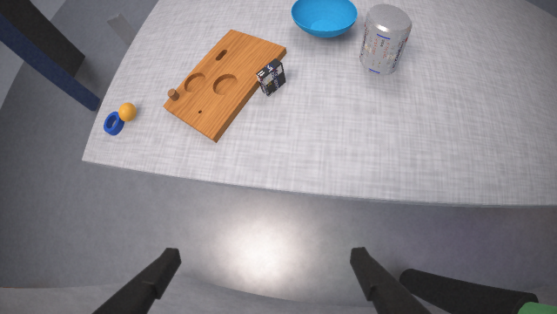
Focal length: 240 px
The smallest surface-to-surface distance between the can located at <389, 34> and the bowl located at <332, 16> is 3 cm.
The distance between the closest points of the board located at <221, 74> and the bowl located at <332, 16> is 5 cm.
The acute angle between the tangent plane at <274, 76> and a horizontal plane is 89°.
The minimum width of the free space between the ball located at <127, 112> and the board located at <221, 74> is 7 cm.
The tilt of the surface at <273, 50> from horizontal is 0°.
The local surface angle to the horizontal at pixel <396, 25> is 1°.
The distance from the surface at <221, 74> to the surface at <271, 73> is 11 cm.
